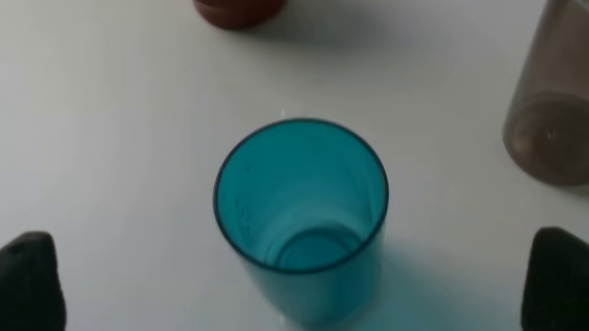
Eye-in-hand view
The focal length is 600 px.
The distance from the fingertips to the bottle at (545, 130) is 220 mm.
